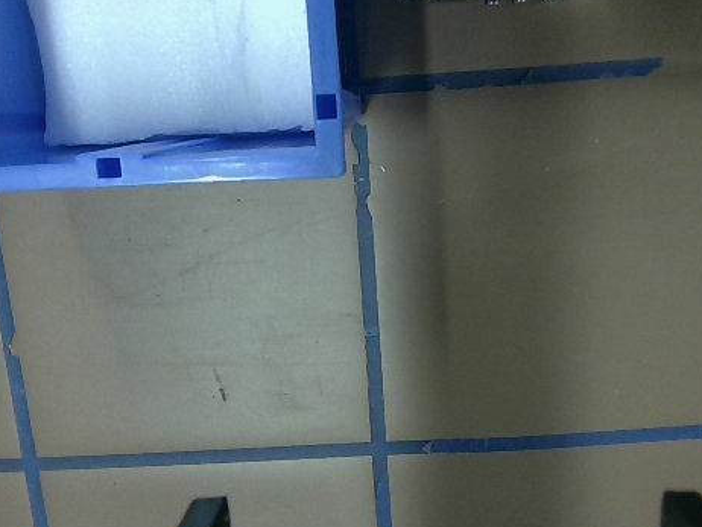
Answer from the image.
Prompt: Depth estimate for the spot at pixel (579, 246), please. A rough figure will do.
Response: Its depth is about 44 centimeters.

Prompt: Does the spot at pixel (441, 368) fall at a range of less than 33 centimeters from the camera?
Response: no

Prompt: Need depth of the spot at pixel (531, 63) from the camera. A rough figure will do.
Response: That's 42 centimeters.

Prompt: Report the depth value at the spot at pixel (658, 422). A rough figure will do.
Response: 46 centimeters.

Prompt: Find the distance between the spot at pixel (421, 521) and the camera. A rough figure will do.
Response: The depth is 49 centimeters.

